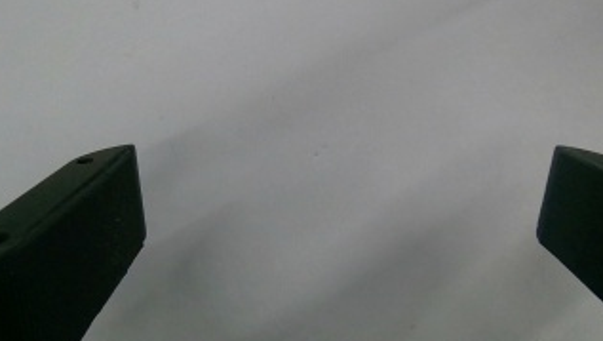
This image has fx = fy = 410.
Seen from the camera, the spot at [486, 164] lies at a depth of thirteen centimetres.
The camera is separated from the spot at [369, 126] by thirteen centimetres.
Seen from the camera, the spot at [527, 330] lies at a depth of eleven centimetres.
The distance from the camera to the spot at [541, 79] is fourteen centimetres.
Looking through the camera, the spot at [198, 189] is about twelve centimetres away.
